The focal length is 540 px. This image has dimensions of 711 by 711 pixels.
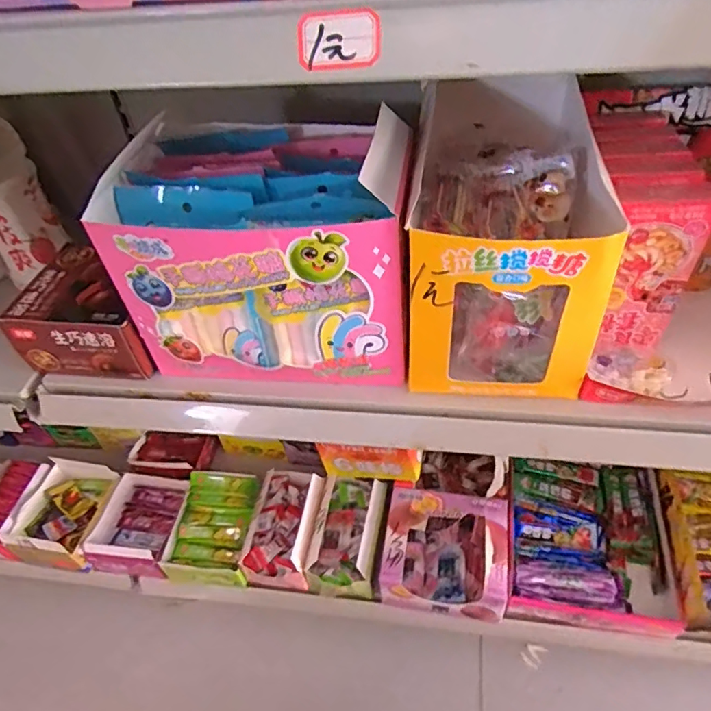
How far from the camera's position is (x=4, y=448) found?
80.7cm

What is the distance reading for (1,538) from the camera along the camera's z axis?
2.171 ft

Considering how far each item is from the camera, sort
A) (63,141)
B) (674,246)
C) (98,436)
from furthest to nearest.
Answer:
(98,436)
(63,141)
(674,246)

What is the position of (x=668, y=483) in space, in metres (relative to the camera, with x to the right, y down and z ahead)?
(0.385, 0.157, 0.661)

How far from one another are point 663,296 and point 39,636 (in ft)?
3.836

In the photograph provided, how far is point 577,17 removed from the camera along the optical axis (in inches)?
9.06

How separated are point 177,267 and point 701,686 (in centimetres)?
85.2

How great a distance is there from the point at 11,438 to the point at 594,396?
804mm

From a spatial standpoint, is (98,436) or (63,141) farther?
(98,436)

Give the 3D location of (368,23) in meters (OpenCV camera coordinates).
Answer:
(0.006, -0.149, 0.242)

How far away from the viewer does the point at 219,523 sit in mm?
693

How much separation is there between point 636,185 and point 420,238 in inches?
6.76

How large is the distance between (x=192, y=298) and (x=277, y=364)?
0.090 meters

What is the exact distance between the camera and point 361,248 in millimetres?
367

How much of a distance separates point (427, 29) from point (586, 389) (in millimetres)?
302

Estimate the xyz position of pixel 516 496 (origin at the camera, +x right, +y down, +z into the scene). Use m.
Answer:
(0.207, 0.182, 0.692)

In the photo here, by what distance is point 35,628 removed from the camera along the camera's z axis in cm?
98.8

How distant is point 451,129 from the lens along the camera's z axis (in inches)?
21.58

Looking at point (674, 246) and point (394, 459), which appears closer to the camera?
point (674, 246)

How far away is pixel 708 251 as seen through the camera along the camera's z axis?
0.488 m

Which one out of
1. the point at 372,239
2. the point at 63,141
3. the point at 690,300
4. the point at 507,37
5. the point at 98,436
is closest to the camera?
the point at 507,37

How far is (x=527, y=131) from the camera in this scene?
0.538m

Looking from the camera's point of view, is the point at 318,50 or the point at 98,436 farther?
the point at 98,436
